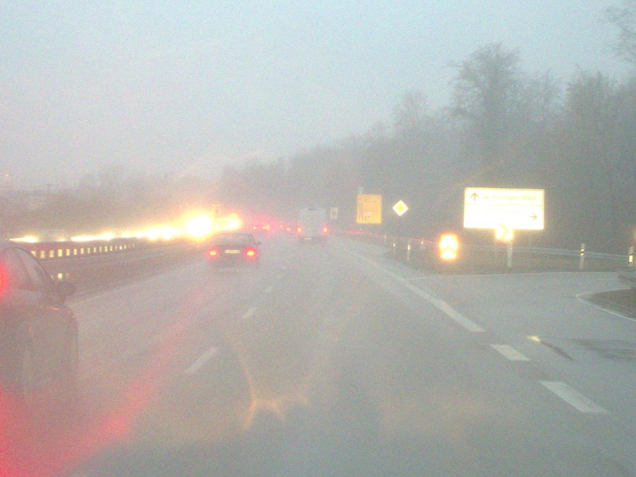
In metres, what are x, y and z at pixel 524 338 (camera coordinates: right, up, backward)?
(7.81, -3.76, -66.70)

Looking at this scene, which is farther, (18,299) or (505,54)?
(505,54)

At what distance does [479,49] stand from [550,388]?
12934 mm

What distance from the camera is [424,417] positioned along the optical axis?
66746 millimetres

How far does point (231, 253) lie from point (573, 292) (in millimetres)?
15305

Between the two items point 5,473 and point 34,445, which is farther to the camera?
point 34,445

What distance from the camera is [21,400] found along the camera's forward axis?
12.7 m

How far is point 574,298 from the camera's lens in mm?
66418

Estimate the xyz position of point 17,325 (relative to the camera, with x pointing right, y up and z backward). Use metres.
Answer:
(-2.15, -0.62, -12.78)

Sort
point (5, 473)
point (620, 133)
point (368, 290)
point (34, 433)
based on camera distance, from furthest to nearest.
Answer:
point (620, 133)
point (368, 290)
point (34, 433)
point (5, 473)

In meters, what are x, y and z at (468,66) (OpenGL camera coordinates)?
(5.66, 6.44, -66.68)

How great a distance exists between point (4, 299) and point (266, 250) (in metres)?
44.7

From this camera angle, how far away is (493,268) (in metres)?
60.2

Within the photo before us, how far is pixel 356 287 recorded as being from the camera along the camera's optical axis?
67288 mm

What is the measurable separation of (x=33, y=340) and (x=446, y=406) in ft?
180

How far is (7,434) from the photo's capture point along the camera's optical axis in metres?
12.6

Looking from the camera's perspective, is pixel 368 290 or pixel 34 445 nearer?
pixel 34 445

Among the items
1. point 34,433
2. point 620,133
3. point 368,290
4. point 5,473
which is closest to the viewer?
point 5,473

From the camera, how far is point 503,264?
63.1 m

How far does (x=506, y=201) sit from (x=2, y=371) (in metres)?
55.0

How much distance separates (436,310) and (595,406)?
9.39 m

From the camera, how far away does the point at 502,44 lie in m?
66.4

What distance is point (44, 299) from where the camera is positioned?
12.8 metres
